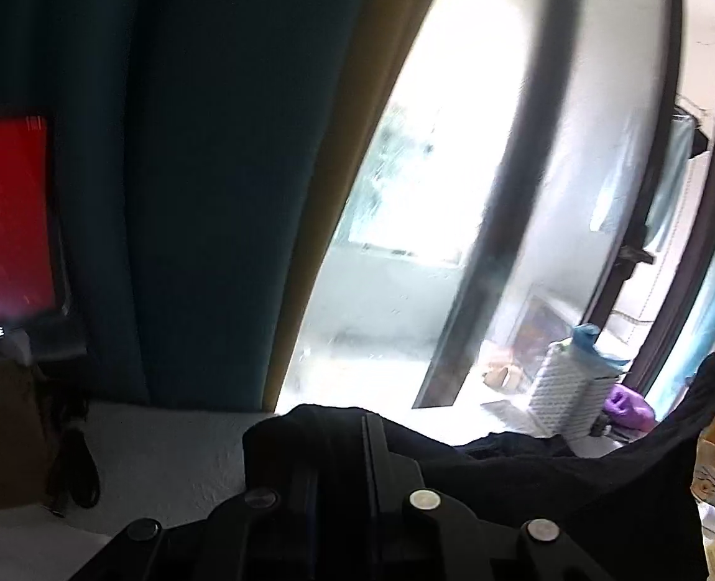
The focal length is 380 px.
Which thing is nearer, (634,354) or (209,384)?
(209,384)

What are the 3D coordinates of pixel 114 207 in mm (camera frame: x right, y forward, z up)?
(-176, 236, 65)

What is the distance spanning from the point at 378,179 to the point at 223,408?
1.030 ft

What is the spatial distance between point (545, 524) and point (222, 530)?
6.6 cm

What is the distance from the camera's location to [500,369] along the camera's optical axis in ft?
2.066

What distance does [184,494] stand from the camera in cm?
26.5

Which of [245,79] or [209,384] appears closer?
[245,79]

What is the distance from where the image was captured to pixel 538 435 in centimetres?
47.3

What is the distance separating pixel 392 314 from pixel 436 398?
7.34 inches

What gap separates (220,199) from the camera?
0.268 meters

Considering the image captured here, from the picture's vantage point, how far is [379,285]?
504 mm

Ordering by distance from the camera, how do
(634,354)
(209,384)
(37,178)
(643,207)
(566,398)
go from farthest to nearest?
(634,354), (643,207), (566,398), (209,384), (37,178)

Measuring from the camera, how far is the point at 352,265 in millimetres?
473

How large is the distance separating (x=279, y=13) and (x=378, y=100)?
0.321 ft

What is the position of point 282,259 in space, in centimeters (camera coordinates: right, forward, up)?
(-6.0, 30.6, 2.6)

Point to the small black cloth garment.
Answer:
[551,476]

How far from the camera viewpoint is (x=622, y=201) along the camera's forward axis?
23.26 inches

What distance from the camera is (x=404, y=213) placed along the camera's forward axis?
0.468 m
